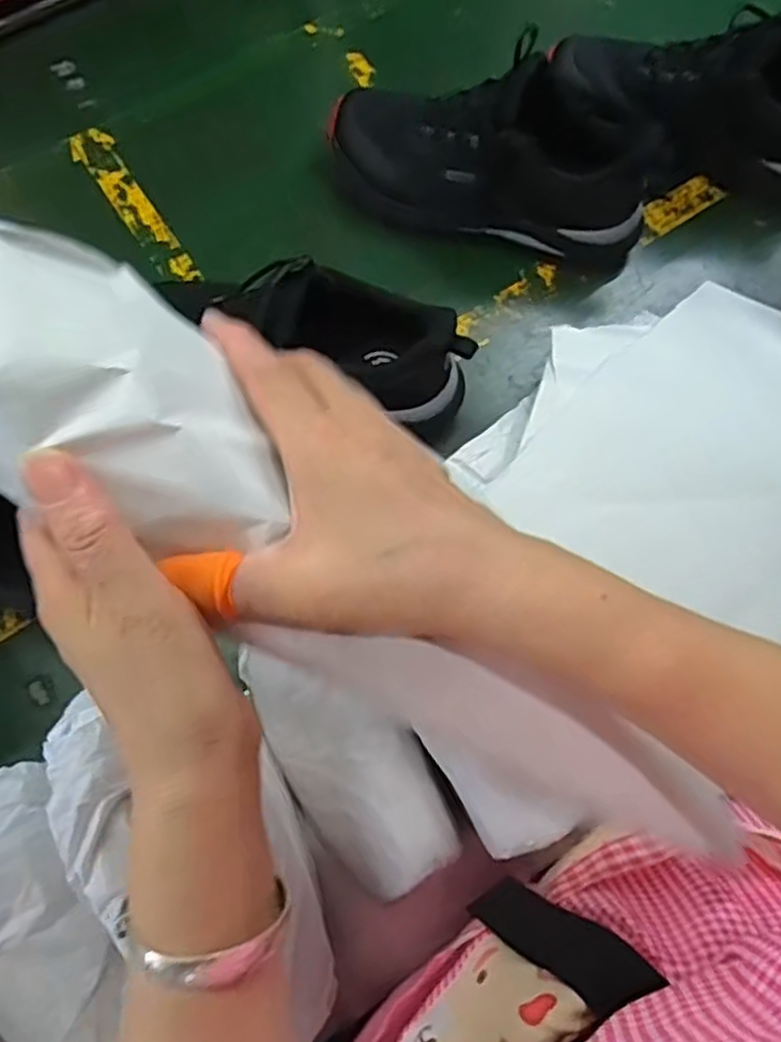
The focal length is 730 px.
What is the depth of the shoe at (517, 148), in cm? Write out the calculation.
Edge pixels: (331, 148), (664, 148)
Physical size across the view ~ 32.5 cm
Size in pixels = 664 - 331 = 333 px
Distance from the camera = focal length * physical size / size in pixels = 730 * 32.5 / 333 = 71.2 cm
